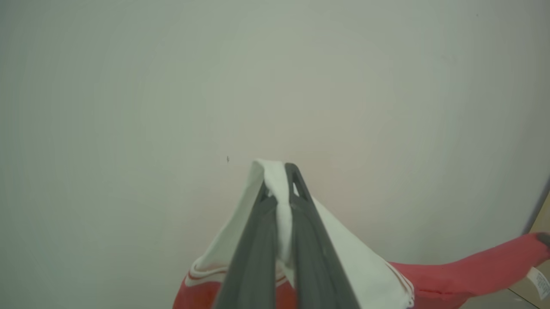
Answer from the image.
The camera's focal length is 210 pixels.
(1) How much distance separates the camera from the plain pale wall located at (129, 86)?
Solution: Approx. 249 millimeters.
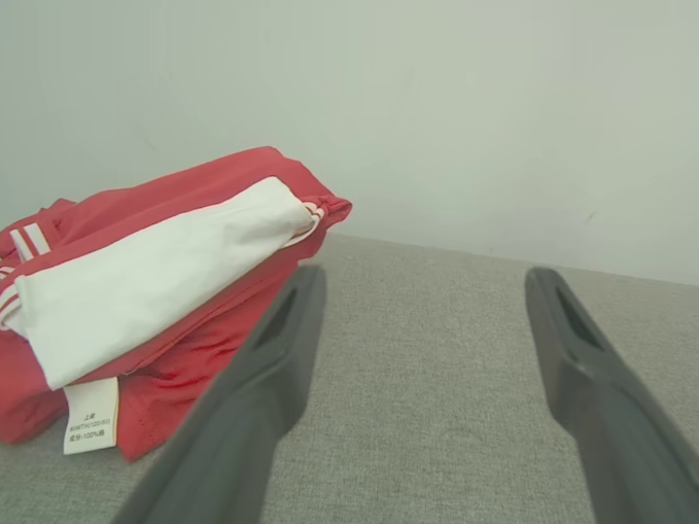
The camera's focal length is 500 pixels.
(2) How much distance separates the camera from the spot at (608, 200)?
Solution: Approx. 626 millimeters.
